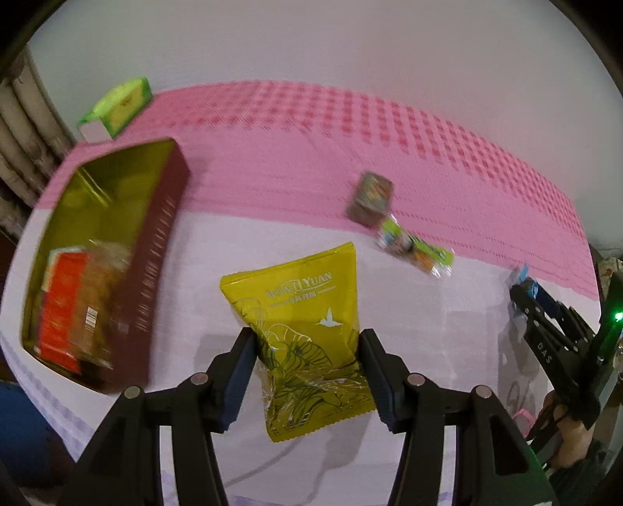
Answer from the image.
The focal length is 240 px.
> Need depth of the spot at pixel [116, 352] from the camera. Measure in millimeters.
115 mm
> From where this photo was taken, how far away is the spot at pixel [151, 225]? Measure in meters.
0.163 m
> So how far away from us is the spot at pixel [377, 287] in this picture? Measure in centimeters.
19.4 cm
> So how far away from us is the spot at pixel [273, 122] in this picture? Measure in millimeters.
268 mm
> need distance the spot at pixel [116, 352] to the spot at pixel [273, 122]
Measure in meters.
0.300 m
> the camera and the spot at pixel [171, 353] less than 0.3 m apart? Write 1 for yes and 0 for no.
1
